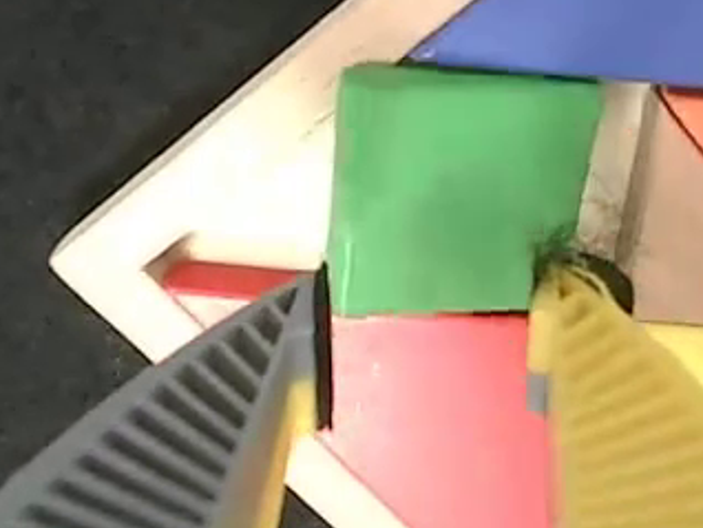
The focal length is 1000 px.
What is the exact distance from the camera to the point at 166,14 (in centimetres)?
13.0

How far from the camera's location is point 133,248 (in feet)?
0.474

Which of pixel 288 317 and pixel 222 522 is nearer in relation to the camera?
pixel 222 522

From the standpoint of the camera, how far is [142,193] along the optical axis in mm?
139

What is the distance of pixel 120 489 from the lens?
0.092 meters

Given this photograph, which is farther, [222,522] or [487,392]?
[487,392]

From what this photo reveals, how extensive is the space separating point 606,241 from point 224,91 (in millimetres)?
59

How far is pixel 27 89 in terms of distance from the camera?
5.37 inches

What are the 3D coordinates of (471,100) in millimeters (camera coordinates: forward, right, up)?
(125, 15, 21)

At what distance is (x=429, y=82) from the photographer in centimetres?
12.5

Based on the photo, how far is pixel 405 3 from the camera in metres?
0.124

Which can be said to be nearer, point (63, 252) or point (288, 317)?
point (288, 317)

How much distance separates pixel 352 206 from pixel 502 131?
0.071 feet

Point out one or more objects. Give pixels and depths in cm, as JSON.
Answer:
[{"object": "square", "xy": [456, 186], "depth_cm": 12.9}]

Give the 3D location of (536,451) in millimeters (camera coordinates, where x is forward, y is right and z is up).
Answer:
(161, 29, -29)

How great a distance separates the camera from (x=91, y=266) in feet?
0.479

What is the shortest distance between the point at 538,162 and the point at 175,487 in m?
0.064
